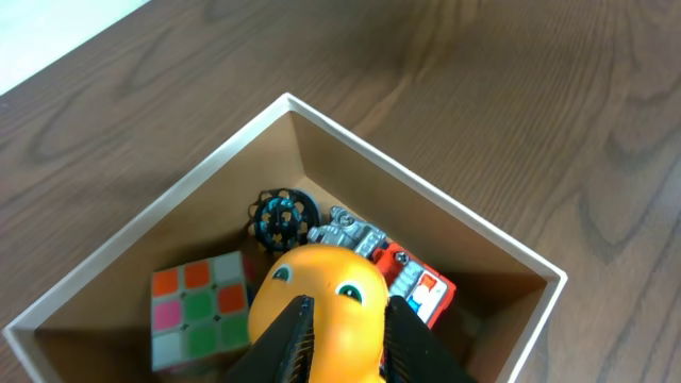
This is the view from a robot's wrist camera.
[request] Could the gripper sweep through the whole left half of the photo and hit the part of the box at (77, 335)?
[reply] Yes
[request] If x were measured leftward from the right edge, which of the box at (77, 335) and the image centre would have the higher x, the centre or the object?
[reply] The object
